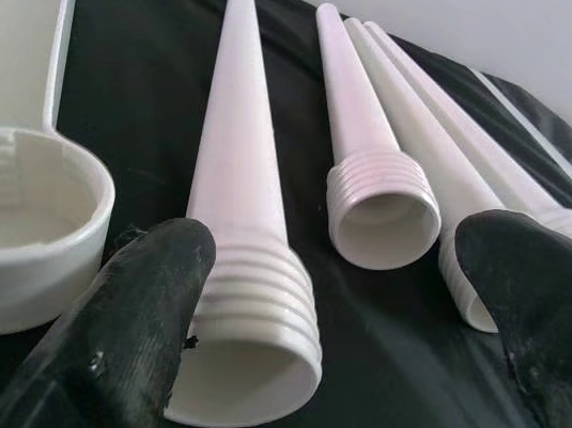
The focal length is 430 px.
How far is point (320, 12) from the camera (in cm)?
49.1
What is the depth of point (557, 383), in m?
0.07
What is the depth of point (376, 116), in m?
0.26
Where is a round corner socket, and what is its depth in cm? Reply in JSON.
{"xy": [364, 194], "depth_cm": 20.0}
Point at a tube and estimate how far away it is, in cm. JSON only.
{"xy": [513, 185], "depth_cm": 23.5}
